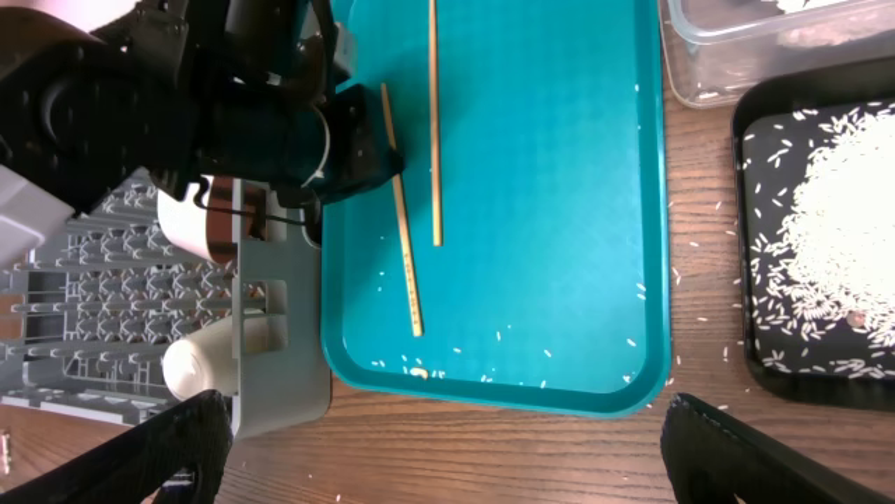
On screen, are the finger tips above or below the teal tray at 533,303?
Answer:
The finger tips appear below the teal tray at 533,303 in the photo.
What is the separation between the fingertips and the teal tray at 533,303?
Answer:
The gap is 273 mm.
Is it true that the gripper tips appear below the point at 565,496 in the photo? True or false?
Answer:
False.
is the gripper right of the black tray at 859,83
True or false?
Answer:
False
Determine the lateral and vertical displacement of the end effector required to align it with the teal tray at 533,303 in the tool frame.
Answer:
Go 69 mm right and 116 mm down.
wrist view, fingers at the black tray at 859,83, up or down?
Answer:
Up in the wrist-cam view.
